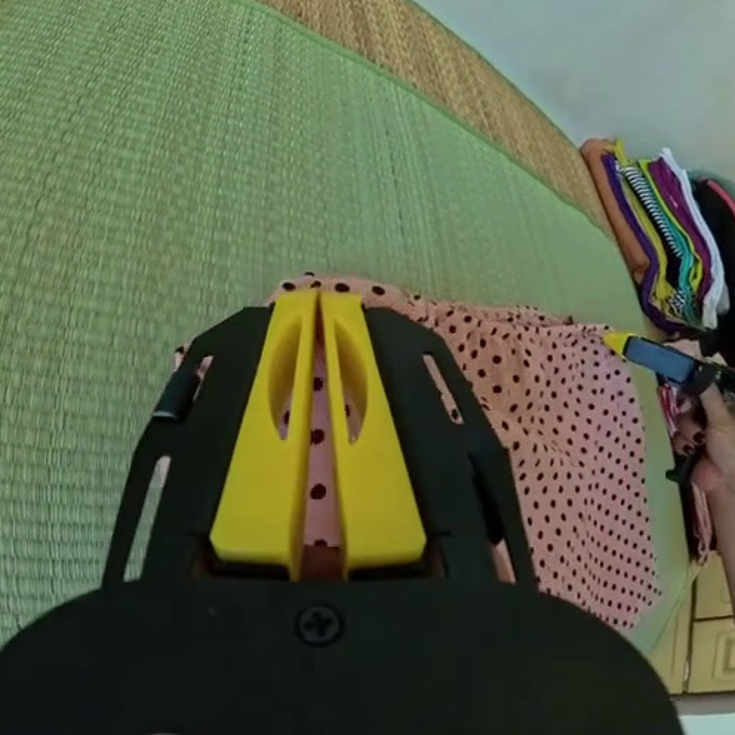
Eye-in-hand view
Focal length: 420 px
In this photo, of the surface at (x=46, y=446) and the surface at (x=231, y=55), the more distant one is the surface at (x=231, y=55).
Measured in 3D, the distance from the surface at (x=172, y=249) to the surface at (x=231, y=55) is twenty-four centimetres.
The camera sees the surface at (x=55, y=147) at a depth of twenty-one centimetres.
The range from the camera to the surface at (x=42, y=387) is nineteen centimetres.
